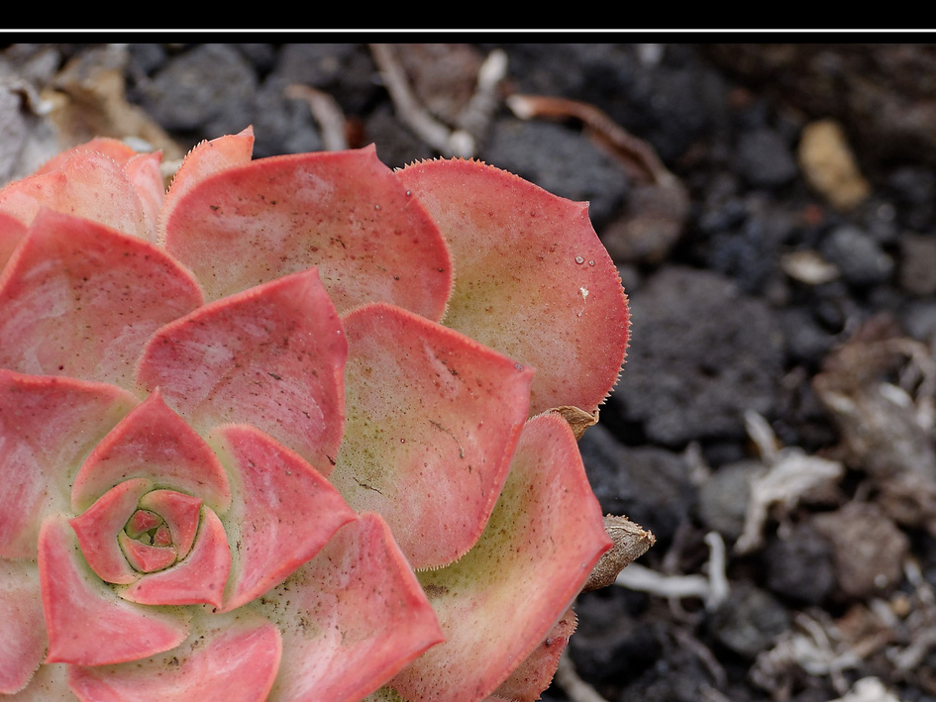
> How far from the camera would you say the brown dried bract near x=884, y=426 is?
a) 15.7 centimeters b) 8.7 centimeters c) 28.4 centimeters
c
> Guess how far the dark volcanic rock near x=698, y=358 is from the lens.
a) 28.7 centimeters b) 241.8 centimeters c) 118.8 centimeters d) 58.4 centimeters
a
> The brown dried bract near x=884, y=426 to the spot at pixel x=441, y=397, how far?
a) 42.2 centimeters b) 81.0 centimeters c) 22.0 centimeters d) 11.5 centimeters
d
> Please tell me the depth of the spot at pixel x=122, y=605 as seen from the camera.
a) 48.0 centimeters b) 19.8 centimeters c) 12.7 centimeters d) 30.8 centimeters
b
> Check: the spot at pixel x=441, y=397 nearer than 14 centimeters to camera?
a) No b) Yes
a
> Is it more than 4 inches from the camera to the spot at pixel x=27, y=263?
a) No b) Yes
b
